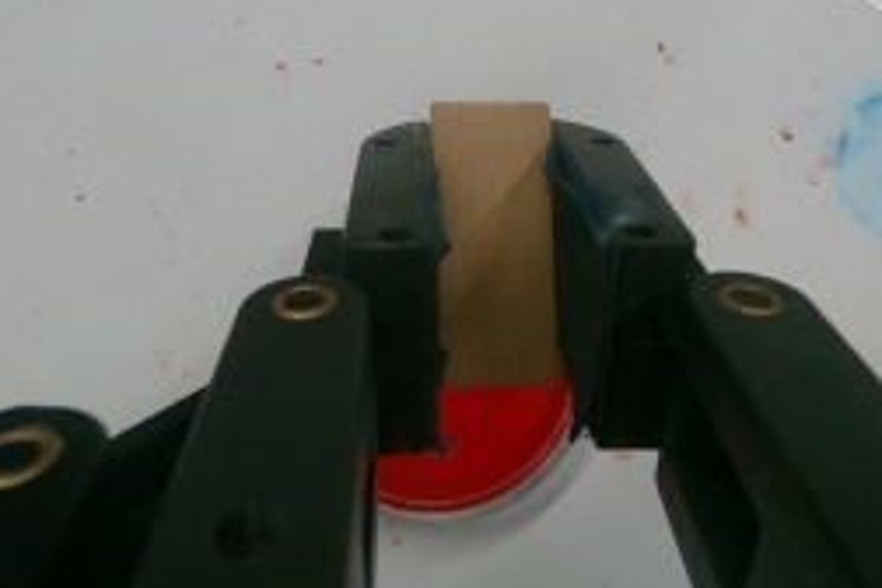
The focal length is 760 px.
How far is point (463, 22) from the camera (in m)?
0.242
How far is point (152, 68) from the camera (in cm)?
24.6
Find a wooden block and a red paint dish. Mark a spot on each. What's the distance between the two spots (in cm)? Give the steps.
Wooden block: pixel (491, 138), depth: about 10.6 cm
Red paint dish: pixel (505, 421), depth: about 18.8 cm
Difference in the image plane: about 6.0 cm
Depth difference = 18.8 - 10.6 = 8.2 cm
Total distance = sqrt(difference in the image plane^2 + depth difference^2) = sqrt(6.0^2 + 8.2^2) = 10.2 cm
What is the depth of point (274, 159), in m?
0.231
